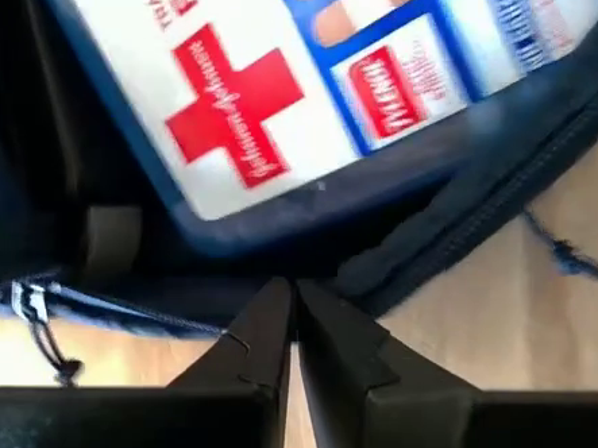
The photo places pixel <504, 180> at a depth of 0.113 meters.
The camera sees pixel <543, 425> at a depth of 0.037 meters.
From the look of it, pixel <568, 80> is 0.110 meters from the camera.
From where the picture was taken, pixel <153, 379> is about 0.202 meters away.
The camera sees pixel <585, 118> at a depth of 0.112 meters.
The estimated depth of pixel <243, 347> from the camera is 0.067 meters.
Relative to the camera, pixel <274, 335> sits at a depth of 0.073 meters.
